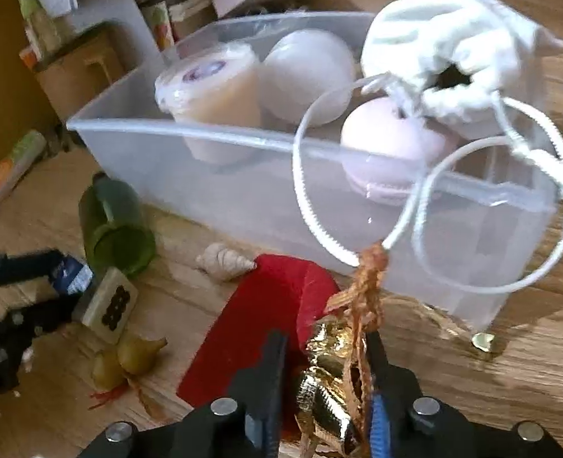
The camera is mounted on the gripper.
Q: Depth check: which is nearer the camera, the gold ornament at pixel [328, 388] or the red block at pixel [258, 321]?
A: the gold ornament
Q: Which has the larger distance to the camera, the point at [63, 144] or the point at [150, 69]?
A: the point at [63, 144]
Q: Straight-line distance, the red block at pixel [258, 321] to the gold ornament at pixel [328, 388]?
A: 5.0 centimeters
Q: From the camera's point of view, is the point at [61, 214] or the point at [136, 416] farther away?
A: the point at [61, 214]
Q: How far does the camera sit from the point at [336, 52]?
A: 19.2 centimeters
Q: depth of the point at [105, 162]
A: 20.5 centimeters
